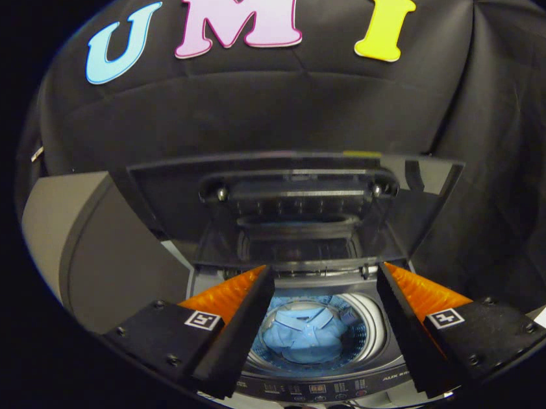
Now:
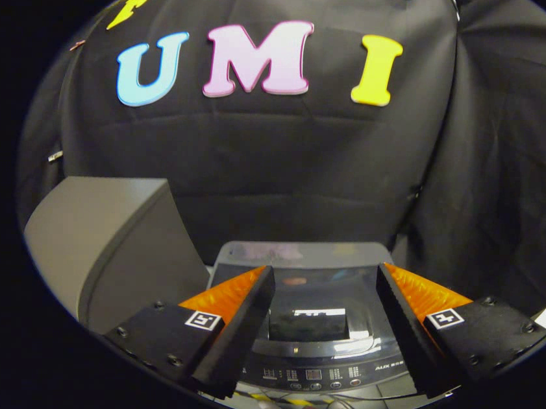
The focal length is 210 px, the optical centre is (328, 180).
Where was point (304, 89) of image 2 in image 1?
[297, 40]
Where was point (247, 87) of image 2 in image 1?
[227, 43]
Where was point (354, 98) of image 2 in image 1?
[358, 51]
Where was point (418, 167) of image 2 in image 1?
[428, 133]
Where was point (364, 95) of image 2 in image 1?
[370, 49]
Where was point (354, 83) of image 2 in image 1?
[358, 36]
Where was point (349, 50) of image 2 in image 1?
[352, 2]
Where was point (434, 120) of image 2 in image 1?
[447, 83]
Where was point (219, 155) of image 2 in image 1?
[198, 123]
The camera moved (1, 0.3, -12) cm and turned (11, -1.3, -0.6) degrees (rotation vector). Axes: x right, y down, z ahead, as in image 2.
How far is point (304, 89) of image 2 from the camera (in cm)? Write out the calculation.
In image 1: (297, 40)
Lens distortion: too large to triangulate
Depth: about 64.3 cm
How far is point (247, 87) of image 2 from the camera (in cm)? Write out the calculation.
In image 1: (227, 43)
Lens distortion: too large to triangulate
Depth: about 59.8 cm
